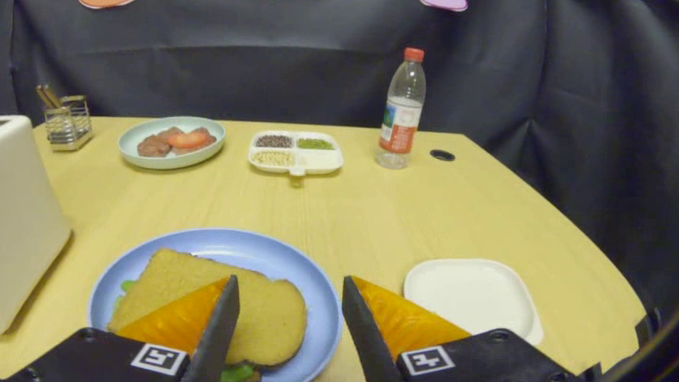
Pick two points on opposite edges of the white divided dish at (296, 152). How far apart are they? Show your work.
Actual size ≈ 16.8 cm
Edges: (248, 151), (342, 156)
Size in pixels = √((342 − 248)² + (156 − 151)²) = 94 px
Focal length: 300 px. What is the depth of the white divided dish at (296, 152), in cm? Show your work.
Distance from the camera = focal length × actual size / size in pixels = 300 × 16.8 / 94 = 53.6 cm
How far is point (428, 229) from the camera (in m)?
0.358
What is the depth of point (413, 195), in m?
0.446
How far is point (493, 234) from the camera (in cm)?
34.5
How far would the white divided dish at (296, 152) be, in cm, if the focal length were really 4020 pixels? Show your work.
Distance from the camera = focal length × actual size / size in pixels = 4020 × 16.8 / 94 = 718.5 cm
